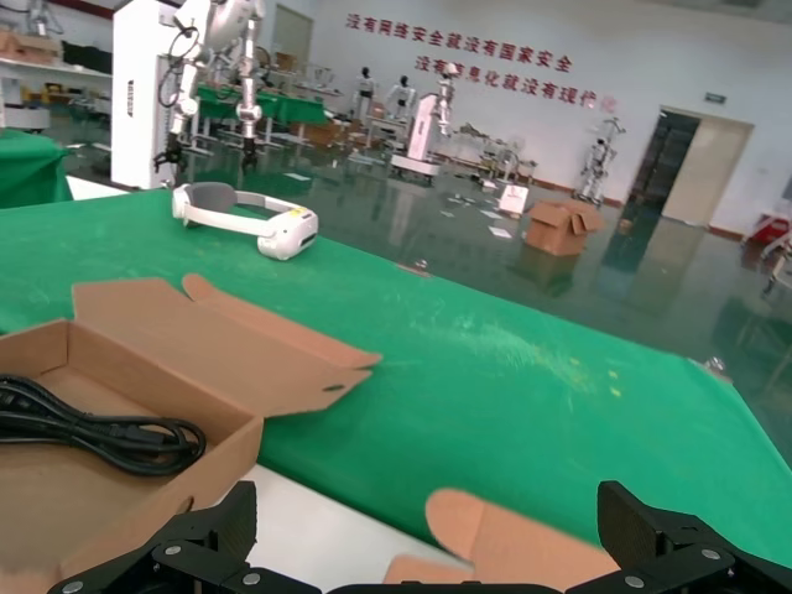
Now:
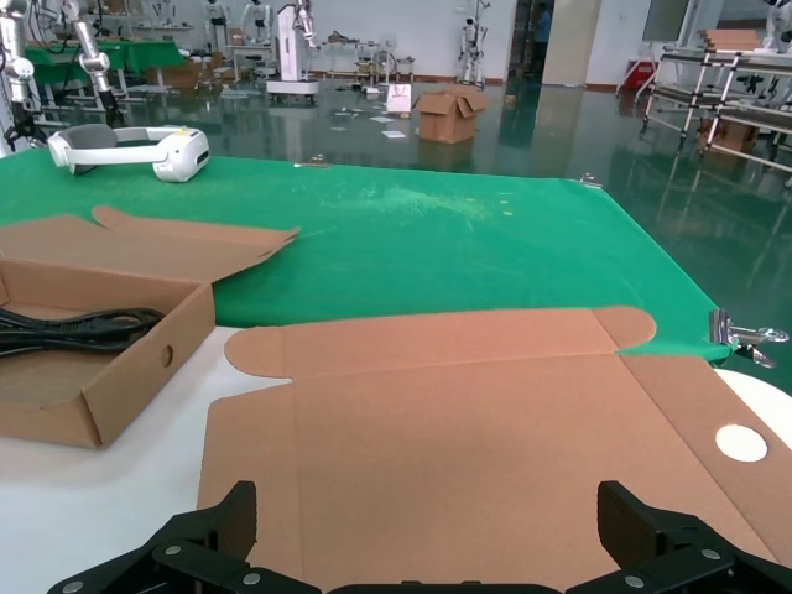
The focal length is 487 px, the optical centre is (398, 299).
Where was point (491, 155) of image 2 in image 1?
[593, 274]
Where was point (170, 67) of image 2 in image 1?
[312, 123]
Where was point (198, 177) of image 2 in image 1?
[297, 259]
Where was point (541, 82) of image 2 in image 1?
[661, 213]
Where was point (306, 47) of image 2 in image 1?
[437, 132]
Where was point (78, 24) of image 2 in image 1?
[246, 79]
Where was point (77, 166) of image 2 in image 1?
[190, 221]
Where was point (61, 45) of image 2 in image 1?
[229, 89]
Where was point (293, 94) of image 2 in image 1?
[414, 171]
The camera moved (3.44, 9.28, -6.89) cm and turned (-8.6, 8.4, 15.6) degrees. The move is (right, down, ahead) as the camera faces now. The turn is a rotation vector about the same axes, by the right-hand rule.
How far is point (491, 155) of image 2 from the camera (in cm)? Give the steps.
Match in image 1: (593, 274)
Lens distortion: small
With the camera's turn undone = (593, 274) rotated by (8.6, -8.4, -15.6) degrees = (496, 162)
Shift in y = 162 − 155 = 7 px, too small to triangulate
Depth ≈ 367.0 cm
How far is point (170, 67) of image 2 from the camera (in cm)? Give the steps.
Match in image 1: (312, 123)
Lens distortion: small
With the camera's turn undone = (312, 123) rotated by (8.6, -8.4, -15.6) degrees = (167, 69)
Shift in x = 167 − 170 = -3 px, too small to triangulate
Depth ≈ 562.1 cm
